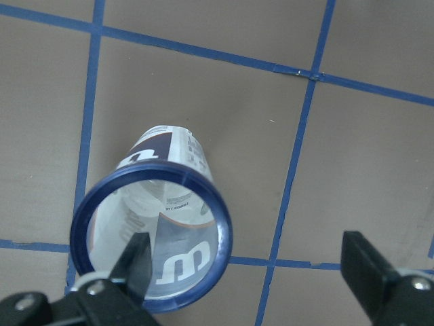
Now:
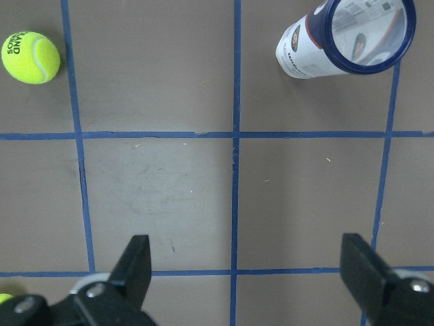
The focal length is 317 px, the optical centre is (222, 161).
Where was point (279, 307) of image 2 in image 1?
out of view
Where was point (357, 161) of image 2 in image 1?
[231, 292]
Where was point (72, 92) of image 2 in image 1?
out of view
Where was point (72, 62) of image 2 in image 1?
out of view
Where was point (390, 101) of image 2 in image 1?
[277, 225]
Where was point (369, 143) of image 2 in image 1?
[248, 272]
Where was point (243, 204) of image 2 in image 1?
out of view
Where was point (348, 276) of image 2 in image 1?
on the gripper
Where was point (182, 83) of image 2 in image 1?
out of view
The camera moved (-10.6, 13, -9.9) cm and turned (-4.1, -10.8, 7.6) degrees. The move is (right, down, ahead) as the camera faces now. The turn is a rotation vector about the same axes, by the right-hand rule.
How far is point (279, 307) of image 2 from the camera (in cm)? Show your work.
In image 1: out of view, so can't triangulate
Depth by eye: about 56.5 cm
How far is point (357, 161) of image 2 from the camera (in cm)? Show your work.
In image 1: (231, 292)
Lens distortion: small
With the camera's turn undone = (231, 292) rotated by (4.1, 10.8, -7.6) degrees = (307, 263)
Shift in y = 263 - 161 = 102 px
Pixels from centre = 263 - 161 = 102 px
Depth = (focal length * move down - pixels from centre * move ahead) / shift = (317 * 13 - 102 * (-9.9)) / 102 = (4121 - (-1009.8)) / 102 = 5130.8 / 102 = 50.3 cm
